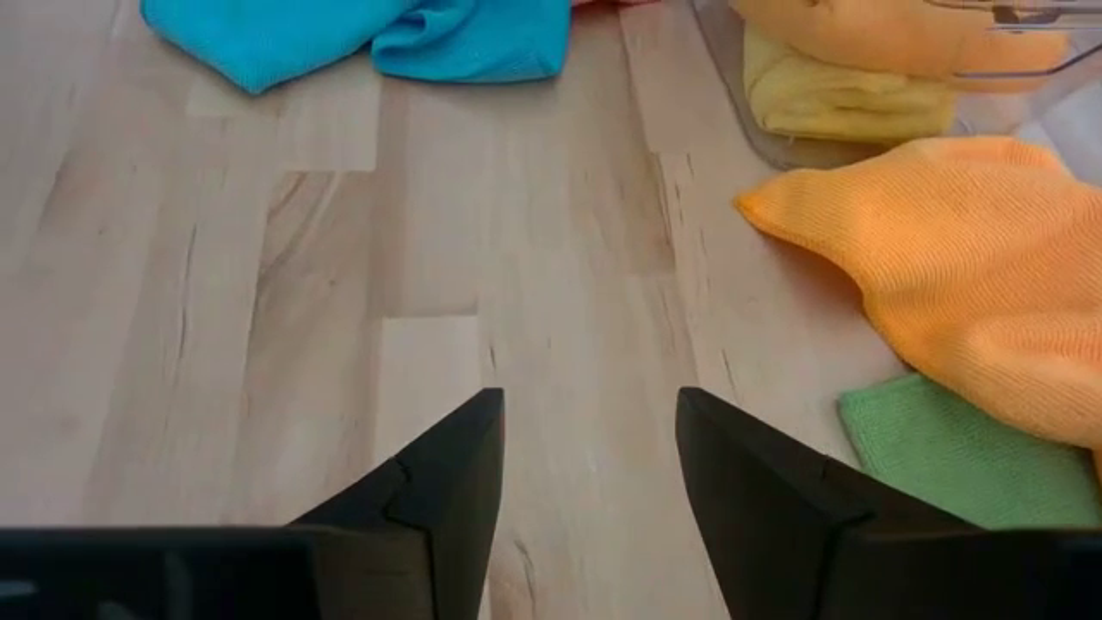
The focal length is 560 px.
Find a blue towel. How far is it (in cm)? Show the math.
Pixel: (266, 40)
Edges: (179, 47), (565, 47)
Size in the image = 565 - 179 = 386 px
True size ≈ 19.8 cm
Distance from the camera = focal length × true size / size in the image = 560 × 19.8 / 386 = 28.7 cm
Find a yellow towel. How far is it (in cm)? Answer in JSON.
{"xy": [954, 223], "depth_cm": 23.9}
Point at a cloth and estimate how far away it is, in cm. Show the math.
Pixel: (817, 100)
Edges: (744, 74), (943, 132)
Size in the image = √((943 - 744)² + (132 - 74)²) = 207 px
True size ≈ 10.2 cm
Distance from the camera = focal length × true size / size in the image = 560 × 10.2 / 207 = 27.6 cm
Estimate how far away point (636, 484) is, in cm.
21.8
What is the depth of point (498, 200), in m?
0.271
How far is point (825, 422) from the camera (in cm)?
23.9
